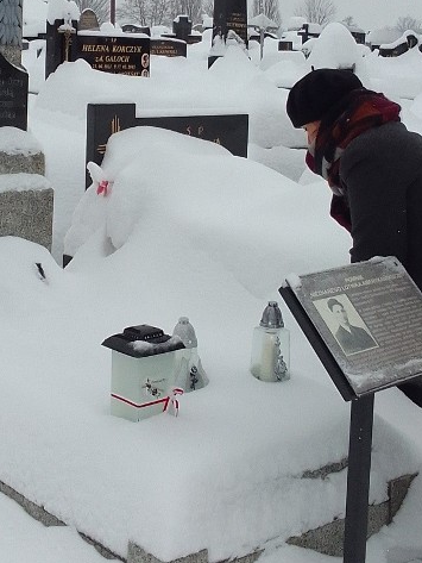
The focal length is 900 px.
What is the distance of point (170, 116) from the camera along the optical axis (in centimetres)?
692

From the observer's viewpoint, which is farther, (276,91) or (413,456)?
(276,91)

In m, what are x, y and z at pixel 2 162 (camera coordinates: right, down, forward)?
(-1.19, -0.68, 5.09)

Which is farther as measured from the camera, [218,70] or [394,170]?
[218,70]

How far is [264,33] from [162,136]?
26271 mm

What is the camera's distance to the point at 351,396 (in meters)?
2.55

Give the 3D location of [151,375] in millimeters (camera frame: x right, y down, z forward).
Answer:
(-213, 331, 3281)

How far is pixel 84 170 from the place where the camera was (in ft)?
24.4

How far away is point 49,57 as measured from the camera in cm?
1388

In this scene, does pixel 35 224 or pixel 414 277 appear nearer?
pixel 414 277

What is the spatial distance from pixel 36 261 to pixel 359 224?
2.42m

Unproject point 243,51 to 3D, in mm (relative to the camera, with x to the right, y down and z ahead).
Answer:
(646, -4513, 17507)

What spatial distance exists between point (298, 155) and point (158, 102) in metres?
2.44

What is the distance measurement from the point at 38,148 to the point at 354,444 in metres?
3.06

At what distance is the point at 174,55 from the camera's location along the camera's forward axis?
78.1 feet

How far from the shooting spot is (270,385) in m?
3.64

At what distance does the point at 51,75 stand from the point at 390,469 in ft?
32.6

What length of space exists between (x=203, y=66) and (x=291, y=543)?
15975 millimetres

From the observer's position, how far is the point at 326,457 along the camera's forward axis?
3363 mm

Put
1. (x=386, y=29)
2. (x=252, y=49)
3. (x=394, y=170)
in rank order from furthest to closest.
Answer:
(x=386, y=29) → (x=252, y=49) → (x=394, y=170)

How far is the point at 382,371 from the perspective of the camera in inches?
102

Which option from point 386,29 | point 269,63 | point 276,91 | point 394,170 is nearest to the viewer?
point 394,170

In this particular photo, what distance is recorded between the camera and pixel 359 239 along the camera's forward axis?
9.70 ft
